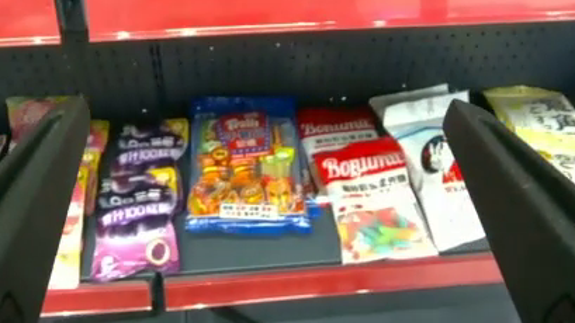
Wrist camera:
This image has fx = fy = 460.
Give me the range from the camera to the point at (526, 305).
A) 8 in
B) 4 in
B) 4 in
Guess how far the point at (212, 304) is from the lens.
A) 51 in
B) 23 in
B) 23 in
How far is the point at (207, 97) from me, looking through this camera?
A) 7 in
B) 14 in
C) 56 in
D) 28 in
D) 28 in
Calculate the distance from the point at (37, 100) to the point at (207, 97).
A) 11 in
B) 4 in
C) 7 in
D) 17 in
A) 11 in
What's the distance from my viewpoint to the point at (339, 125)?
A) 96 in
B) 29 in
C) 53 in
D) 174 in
B) 29 in
